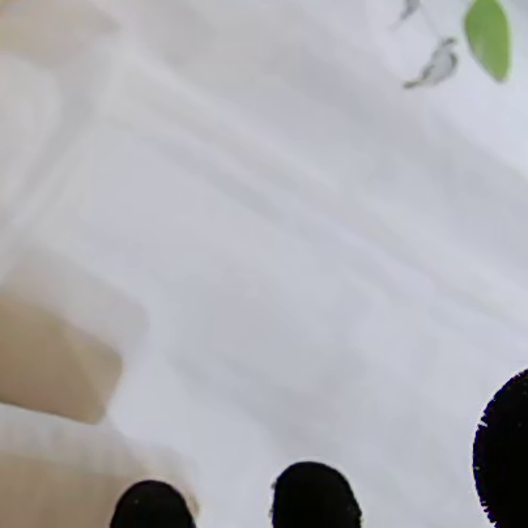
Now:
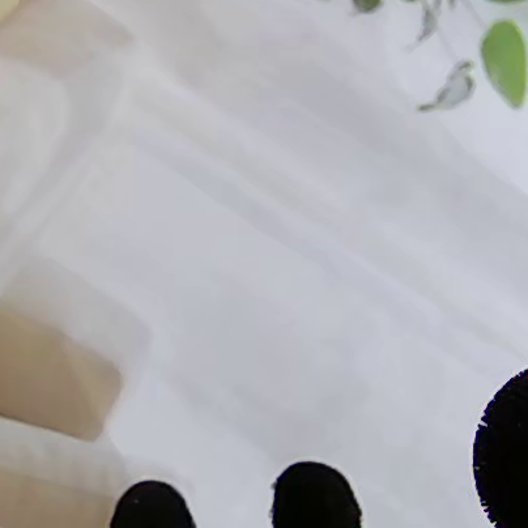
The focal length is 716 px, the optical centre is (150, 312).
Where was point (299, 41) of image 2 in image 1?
[284, 23]
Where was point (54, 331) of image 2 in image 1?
[53, 318]
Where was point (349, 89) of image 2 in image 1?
[335, 69]
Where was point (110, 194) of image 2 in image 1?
[103, 181]
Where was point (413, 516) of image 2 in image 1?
[412, 486]
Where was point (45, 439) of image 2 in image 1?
[49, 424]
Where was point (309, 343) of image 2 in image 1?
[304, 320]
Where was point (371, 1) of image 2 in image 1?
out of view
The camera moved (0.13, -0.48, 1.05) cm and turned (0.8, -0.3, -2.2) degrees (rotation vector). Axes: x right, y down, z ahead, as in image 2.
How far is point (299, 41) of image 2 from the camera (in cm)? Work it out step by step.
Match in image 1: (284, 23)
Lens distortion: small
With the camera's turn undone = (284, 23) rotated by (-0.8, 0.3, 2.2) degrees = (298, 40)
Disparity in x = 298 - 299 = -1 px, too small to triangulate
Estimated depth ≈ 80.0 cm
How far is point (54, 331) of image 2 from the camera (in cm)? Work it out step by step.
Match in image 1: (53, 318)
Lens distortion: small
With the camera's turn undone = (53, 318) rotated by (-0.8, 0.3, 2.2) degrees = (56, 324)
Disparity in y = 324 - 331 = -7 px, too small to triangulate
Estimated depth ≈ 58.8 cm
